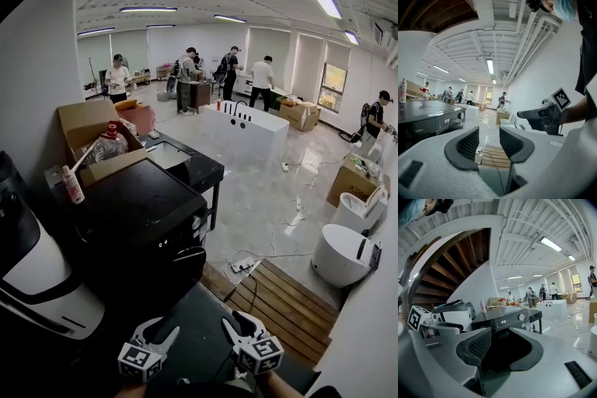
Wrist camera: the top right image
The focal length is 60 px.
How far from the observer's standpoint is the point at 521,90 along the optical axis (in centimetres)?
240.6

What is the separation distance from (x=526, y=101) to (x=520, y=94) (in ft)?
2.15

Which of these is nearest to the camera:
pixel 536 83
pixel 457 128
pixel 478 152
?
pixel 457 128

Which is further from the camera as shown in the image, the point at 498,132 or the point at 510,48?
the point at 498,132

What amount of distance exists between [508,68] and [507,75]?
1.608 feet

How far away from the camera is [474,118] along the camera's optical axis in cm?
284.6

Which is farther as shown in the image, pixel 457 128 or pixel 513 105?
pixel 513 105

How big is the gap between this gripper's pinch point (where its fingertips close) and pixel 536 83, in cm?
165.4

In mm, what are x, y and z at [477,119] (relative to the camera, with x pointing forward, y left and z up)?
(3043, 1092, -1099)

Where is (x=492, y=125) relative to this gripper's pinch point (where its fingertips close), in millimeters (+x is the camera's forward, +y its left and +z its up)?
(2480, 204, -1150)

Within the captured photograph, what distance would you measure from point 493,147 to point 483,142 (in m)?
0.35

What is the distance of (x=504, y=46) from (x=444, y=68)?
13.212ft

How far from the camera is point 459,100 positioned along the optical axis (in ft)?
14.02

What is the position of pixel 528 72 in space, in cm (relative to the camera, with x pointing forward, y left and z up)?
(178.5, -107.2, 91.3)

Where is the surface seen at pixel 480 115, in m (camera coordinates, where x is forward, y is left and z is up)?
(3.605, 1.075, -1.075)

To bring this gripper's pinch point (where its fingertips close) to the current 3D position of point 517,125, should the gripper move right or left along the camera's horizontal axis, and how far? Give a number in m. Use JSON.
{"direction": "right", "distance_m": 0.651}

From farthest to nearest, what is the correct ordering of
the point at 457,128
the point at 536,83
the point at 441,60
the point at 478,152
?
the point at 441,60 > the point at 536,83 > the point at 478,152 > the point at 457,128

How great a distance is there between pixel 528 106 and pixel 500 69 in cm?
242.2

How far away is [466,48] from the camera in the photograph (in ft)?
4.88

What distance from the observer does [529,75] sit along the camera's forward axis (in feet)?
5.75

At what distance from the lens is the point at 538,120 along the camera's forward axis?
19.8 centimetres

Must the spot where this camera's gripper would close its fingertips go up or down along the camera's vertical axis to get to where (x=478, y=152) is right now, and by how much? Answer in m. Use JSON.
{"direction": "down", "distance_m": 1.181}

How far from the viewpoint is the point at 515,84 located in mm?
3260

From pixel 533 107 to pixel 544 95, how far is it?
1.555ft

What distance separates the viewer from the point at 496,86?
495.7cm

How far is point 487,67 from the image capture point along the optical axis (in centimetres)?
264.0

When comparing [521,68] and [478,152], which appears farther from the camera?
[521,68]
